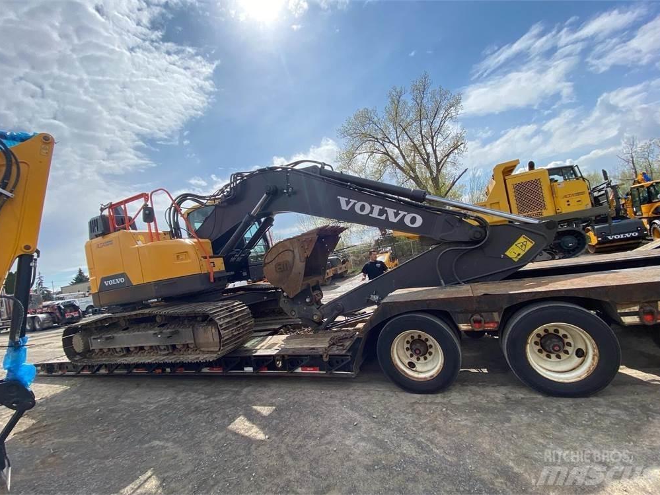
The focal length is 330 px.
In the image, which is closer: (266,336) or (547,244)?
(547,244)

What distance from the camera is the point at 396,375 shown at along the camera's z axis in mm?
3699

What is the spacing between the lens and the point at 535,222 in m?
4.03

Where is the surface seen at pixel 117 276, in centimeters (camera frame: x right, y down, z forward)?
(-329, 45, 512)

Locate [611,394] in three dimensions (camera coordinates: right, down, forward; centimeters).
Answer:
(271, 141, 318)

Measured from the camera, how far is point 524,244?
4.10 meters

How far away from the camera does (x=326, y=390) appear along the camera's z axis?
402cm

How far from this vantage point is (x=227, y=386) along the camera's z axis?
15.1ft

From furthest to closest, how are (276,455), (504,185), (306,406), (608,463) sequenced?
(504,185) → (306,406) → (276,455) → (608,463)

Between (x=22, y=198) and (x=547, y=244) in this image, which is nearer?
(x=22, y=198)

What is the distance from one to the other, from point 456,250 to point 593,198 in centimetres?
1065

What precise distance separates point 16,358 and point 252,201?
126 inches

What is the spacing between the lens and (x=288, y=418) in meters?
3.47

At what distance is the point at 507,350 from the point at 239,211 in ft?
13.4

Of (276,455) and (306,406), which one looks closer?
(276,455)

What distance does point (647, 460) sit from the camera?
2327mm

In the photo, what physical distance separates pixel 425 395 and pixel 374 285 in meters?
1.53

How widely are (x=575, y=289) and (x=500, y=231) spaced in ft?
3.89

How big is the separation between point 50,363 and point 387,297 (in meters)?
6.57

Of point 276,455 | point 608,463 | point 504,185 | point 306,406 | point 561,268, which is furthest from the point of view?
point 504,185

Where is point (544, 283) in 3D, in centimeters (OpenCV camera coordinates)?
(229, 39, 352)

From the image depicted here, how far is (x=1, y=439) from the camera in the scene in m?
2.90

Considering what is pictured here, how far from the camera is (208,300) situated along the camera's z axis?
5432 millimetres
